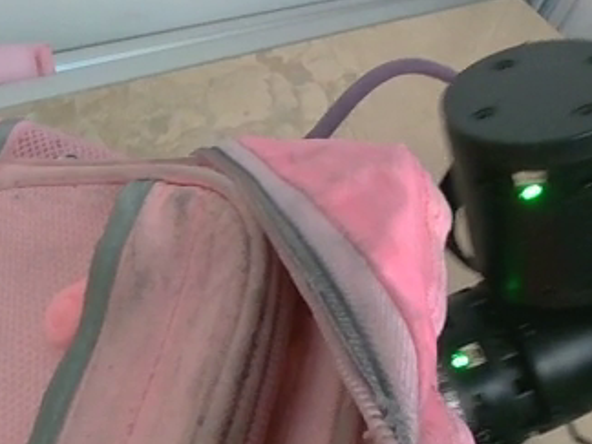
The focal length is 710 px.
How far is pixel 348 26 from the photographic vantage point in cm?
63.2

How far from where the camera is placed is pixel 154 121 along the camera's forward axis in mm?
494

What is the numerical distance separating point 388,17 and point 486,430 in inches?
20.30

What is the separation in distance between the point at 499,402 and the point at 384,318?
5.08 inches

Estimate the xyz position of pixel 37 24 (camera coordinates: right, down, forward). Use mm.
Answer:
(-183, -141, 543)

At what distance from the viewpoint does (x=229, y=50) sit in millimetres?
565

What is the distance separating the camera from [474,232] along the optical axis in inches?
7.93

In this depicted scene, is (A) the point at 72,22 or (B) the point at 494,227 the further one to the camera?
(A) the point at 72,22

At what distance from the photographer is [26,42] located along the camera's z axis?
1.799ft

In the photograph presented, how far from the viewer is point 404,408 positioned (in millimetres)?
88

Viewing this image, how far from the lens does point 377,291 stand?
0.105m

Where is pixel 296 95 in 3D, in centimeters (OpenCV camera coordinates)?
(0.2, -9.5, 54.9)

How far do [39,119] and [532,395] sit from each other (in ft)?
1.200

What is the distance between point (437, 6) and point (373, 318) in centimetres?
65.4

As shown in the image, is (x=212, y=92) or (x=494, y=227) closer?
(x=494, y=227)

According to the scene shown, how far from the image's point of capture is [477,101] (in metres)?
0.195

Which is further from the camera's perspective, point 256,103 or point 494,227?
point 256,103

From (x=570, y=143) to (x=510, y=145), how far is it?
15 millimetres

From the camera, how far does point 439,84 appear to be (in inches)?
23.97

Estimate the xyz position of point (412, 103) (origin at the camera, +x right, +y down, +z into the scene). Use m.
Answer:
(0.096, -0.098, 0.582)

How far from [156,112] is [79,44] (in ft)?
0.397
